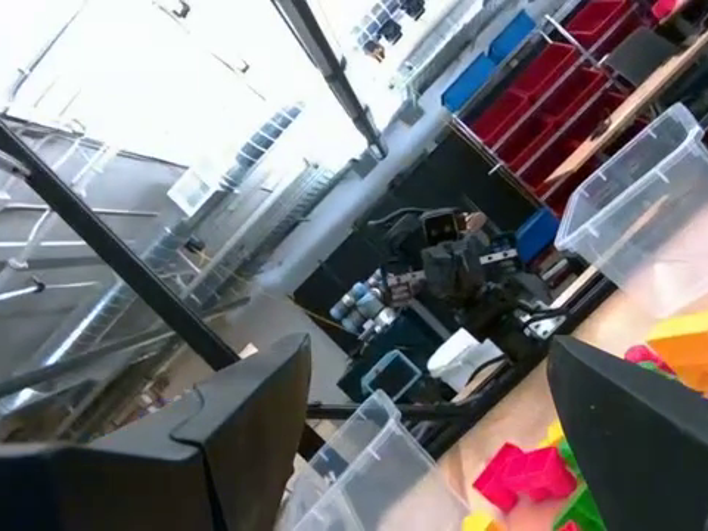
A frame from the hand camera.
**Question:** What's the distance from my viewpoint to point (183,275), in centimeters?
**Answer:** 487

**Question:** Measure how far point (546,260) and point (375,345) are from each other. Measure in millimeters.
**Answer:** 1616

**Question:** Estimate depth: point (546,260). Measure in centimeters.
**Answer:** 362

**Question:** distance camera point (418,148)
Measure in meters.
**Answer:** 5.13

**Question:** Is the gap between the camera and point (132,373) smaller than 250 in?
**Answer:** yes

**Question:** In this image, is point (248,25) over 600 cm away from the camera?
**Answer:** no

